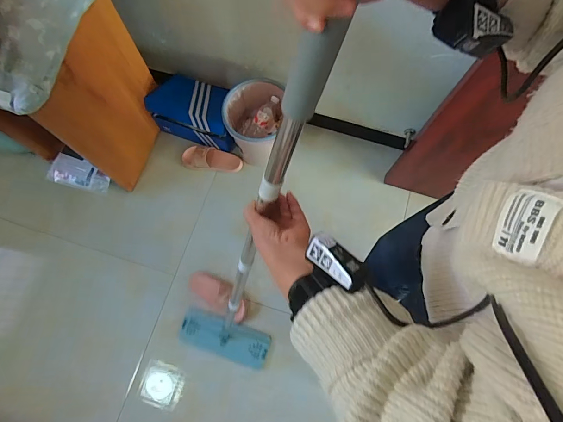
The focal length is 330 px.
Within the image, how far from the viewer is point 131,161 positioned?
128.2cm

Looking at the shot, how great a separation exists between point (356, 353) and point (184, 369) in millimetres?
1113

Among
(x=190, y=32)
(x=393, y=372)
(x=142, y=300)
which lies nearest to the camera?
(x=393, y=372)

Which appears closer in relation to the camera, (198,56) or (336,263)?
(336,263)

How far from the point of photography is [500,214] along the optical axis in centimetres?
21.2

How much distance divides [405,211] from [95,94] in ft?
3.914

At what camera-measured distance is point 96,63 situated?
980 mm

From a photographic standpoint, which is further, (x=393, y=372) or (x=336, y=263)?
(x=336, y=263)

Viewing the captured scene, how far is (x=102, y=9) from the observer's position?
943 millimetres

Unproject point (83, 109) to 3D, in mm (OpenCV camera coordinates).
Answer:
(-587, -301, 975)

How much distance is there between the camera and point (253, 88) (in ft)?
3.989

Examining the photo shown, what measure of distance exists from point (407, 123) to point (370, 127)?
145mm

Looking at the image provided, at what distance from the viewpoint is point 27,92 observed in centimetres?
60.8

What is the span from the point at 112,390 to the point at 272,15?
147.9 centimetres

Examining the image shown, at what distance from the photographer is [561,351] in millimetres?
134

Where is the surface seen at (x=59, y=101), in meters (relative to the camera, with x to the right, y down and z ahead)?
(-0.594, -0.292, 0.878)

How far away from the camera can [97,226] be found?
1.512m

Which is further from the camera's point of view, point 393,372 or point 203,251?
point 203,251

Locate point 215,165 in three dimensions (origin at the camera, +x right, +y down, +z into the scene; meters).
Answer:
(-0.277, -0.192, 1.383)

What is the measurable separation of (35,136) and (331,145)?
111.7cm

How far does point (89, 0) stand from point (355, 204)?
106.7 centimetres

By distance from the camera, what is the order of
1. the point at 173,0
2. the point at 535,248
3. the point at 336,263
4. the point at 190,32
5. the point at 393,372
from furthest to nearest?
the point at 190,32 → the point at 173,0 → the point at 336,263 → the point at 393,372 → the point at 535,248

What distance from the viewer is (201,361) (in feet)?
4.037
